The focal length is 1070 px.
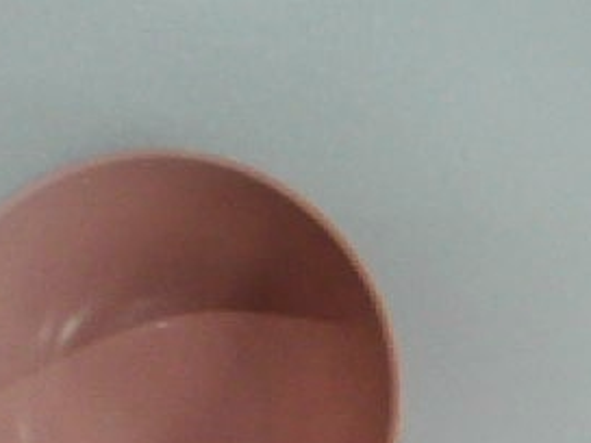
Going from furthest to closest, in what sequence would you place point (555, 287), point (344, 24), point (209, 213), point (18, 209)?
point (344, 24) > point (555, 287) > point (209, 213) > point (18, 209)

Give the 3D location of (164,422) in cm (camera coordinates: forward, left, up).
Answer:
(33.1, 4.1, -6.3)

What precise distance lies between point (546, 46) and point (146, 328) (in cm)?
16.5

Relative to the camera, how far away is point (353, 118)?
0.362 m

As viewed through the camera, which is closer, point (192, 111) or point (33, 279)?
point (33, 279)

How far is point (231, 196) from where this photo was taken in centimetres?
31.3

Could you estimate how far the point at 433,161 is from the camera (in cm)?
35.7

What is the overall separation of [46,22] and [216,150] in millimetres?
77

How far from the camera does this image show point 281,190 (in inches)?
11.63

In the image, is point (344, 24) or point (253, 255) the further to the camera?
point (344, 24)

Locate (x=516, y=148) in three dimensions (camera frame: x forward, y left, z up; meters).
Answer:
(0.359, -0.074, 0.024)

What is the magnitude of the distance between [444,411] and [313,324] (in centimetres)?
5.3

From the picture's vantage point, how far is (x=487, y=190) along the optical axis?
1.165 ft

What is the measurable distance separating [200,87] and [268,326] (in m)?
0.089

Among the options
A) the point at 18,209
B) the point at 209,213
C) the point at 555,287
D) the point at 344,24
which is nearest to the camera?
the point at 18,209

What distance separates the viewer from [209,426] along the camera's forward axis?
331 mm

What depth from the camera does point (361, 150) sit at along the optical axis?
359 millimetres

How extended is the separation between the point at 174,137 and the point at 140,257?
0.051 m

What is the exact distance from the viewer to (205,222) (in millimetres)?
325

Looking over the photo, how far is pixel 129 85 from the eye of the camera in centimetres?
37.1

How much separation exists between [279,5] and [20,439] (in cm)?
16.9

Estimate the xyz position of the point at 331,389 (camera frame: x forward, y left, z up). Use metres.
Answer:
(0.323, -0.011, -0.051)

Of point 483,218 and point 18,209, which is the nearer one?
point 18,209
